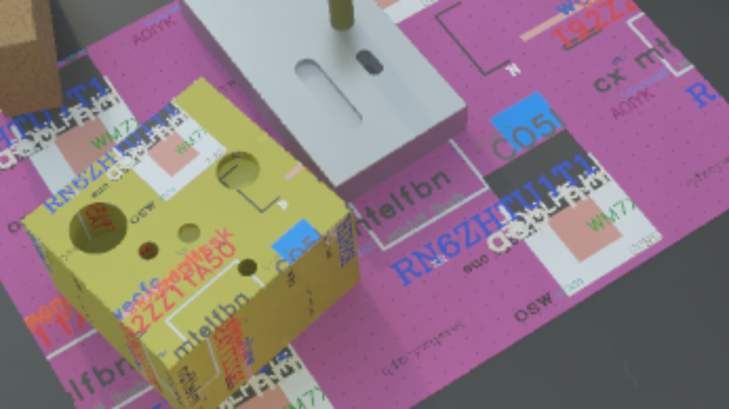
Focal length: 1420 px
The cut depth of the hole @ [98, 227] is 0.028 m.
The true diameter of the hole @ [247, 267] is 0.009 m.
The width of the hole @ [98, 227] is 0.027 m.
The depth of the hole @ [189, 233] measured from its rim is 0.004 m.
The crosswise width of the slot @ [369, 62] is 0.009 m.
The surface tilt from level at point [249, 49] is 0°.
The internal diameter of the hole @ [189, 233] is 0.010 m.
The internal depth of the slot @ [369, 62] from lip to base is 0.013 m.
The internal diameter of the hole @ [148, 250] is 0.009 m.
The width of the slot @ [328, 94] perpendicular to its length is 0.013 m.
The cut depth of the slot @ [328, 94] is 0.005 m.
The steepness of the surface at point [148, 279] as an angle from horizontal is 0°.
